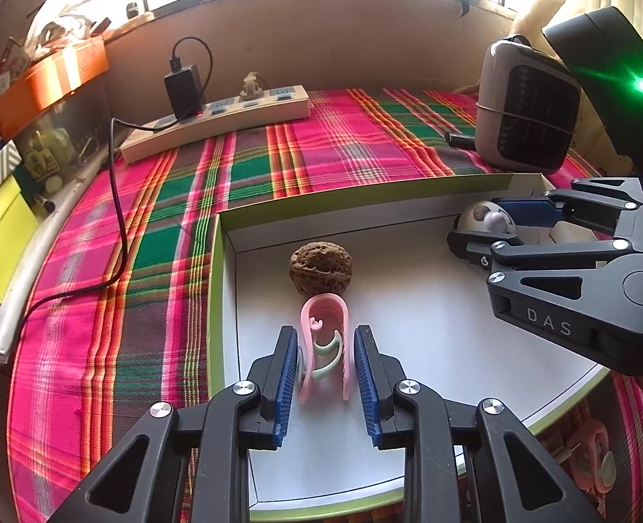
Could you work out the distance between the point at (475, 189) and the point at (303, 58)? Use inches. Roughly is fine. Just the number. 16
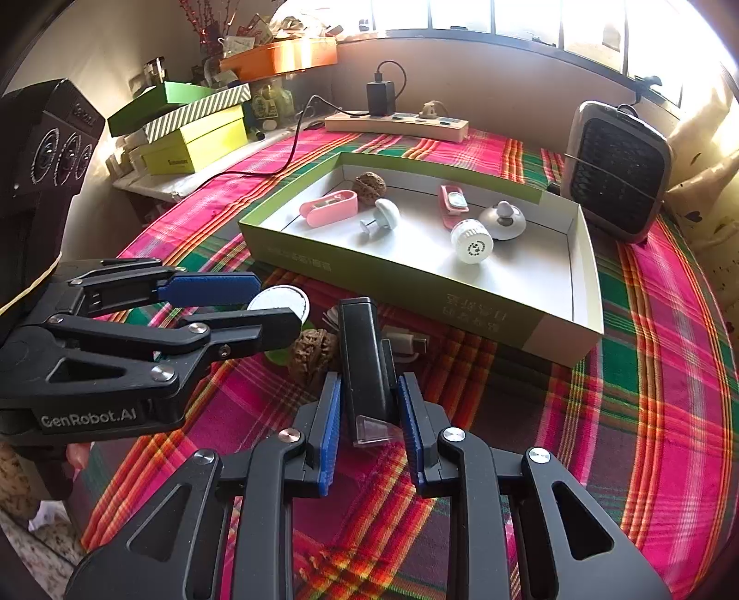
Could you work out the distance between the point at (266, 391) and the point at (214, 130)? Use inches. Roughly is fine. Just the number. 20
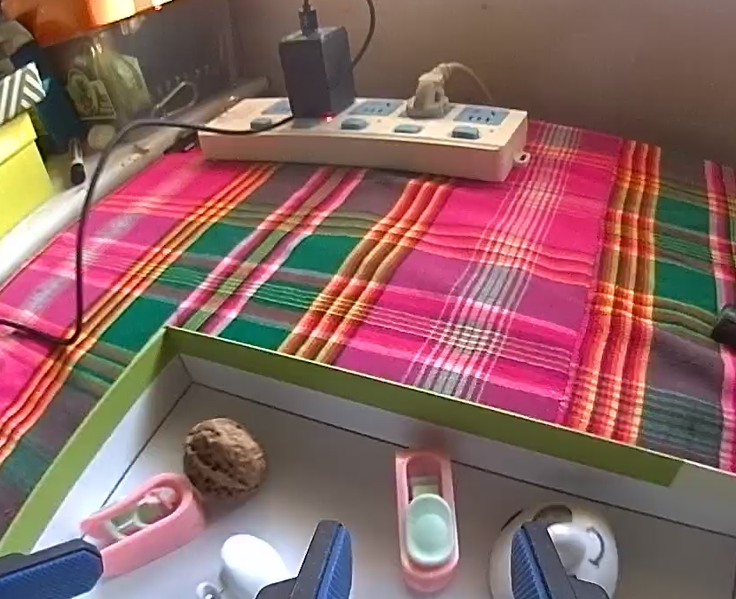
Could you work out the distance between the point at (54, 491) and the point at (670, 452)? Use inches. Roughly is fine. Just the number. 9
